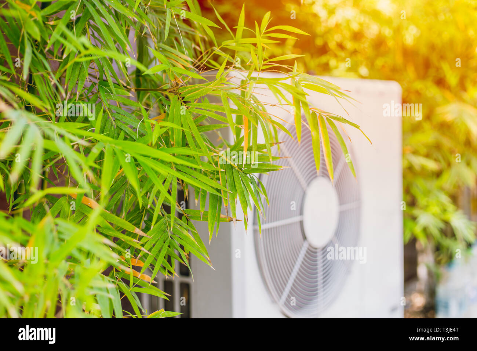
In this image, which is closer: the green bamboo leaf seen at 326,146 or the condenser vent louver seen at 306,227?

green bamboo leaf

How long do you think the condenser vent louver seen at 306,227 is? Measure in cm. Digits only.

43.9

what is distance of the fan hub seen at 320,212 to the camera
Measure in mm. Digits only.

915

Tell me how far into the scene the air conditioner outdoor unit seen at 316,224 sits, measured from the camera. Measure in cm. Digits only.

90.7

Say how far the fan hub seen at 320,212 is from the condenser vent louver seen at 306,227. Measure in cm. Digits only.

5.2

